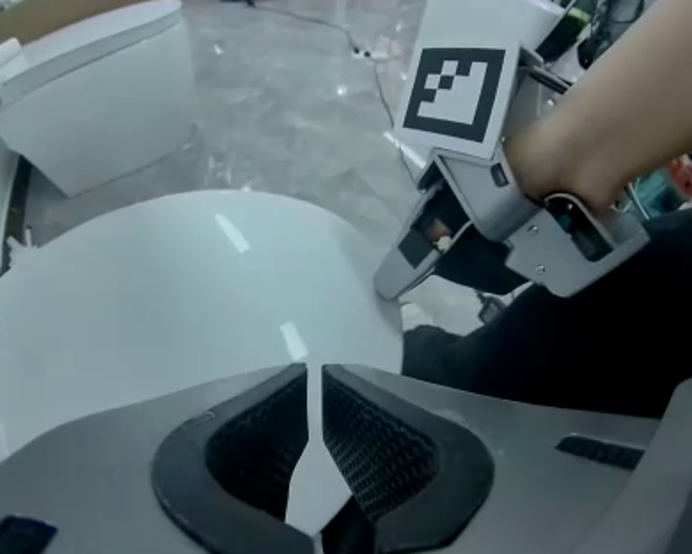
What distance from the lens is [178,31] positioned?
47.4 cm

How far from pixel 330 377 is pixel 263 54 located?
169.2cm

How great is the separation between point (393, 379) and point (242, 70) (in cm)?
153.0

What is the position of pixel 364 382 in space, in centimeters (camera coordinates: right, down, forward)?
(0.7, 3.7, 9.3)

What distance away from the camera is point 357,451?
9.2cm

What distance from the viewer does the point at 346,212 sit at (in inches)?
31.08

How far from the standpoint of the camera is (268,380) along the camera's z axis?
0.09 meters

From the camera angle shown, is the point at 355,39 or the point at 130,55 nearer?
the point at 130,55

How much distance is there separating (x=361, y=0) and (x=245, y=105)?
2198 millimetres

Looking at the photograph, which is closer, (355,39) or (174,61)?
(174,61)

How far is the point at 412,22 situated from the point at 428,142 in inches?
101.14

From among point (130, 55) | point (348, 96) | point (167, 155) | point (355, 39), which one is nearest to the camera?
point (130, 55)

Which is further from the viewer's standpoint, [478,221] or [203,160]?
[203,160]

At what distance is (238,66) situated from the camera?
1.06 meters

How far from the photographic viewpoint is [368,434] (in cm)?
8.5

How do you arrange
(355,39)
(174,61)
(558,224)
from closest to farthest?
(558,224) → (174,61) → (355,39)

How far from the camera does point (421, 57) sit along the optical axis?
12.4 cm

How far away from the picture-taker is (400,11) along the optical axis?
1757mm

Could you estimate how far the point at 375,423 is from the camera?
8.1 cm

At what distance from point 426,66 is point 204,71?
1.49 metres

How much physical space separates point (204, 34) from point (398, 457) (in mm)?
2248

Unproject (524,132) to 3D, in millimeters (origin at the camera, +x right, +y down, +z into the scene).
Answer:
(92, -68, 113)

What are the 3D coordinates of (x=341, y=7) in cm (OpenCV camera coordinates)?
(4.2, -228.0, 163.6)
